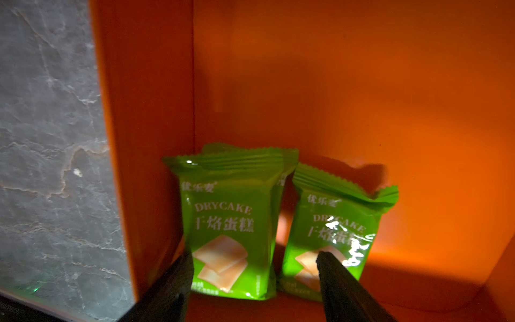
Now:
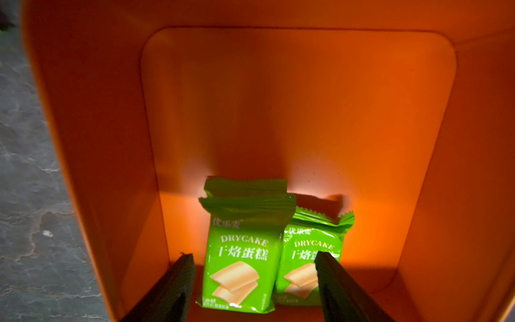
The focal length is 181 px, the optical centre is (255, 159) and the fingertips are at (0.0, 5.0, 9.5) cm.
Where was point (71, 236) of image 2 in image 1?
[99, 179]
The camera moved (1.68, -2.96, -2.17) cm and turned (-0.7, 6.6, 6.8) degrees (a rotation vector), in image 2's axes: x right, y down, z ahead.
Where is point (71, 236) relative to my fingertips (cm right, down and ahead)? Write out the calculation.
Same point in image 1: (99, 179)
Lens distortion: small, but non-square pixels can throw off triangulation
Depth by eye ≈ 14.1 cm
Right of the camera ≈ -14.4 cm
Down from the camera ≈ 5.6 cm
From the fingertips = (right, down, depth) - fingertips = (-14.4, 5.6, 14.1) - (0.0, 5.0, 9.5) = (-14.4, 0.6, 4.6) cm
Between the fingers? no
